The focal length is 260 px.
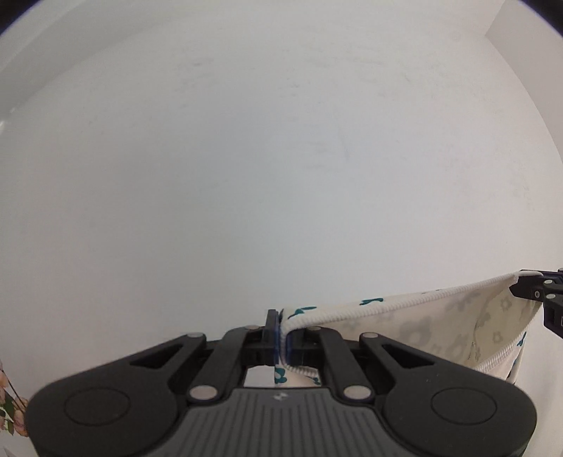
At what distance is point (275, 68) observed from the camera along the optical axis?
567 mm

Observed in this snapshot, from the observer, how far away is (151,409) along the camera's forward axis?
0.050 meters

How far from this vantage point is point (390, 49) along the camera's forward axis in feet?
1.841

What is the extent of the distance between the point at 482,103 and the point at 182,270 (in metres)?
0.975

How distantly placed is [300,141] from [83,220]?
59.3 cm

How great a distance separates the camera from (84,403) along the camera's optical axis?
0.044 m

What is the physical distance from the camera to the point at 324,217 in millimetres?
534

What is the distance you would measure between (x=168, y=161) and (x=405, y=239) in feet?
1.864

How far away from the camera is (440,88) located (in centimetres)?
54.6

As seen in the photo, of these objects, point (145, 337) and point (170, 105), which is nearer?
point (145, 337)

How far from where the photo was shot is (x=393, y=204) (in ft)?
1.743

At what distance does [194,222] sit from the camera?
541mm

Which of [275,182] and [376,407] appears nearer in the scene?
[376,407]

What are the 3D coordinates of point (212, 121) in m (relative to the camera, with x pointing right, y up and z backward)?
(-0.171, 0.322, -0.563)

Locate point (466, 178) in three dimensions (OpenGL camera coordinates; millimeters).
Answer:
(462, 193, -529)

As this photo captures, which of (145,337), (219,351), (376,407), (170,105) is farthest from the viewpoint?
(170,105)

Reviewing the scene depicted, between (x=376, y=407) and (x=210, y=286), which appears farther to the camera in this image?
(x=210, y=286)

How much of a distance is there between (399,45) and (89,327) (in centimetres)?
119.5

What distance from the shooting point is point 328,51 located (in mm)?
568

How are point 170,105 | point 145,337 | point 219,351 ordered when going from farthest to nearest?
point 170,105
point 145,337
point 219,351

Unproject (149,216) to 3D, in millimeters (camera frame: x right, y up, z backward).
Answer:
(-307, 89, -546)

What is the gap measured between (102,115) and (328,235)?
746 millimetres

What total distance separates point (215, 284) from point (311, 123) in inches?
16.53
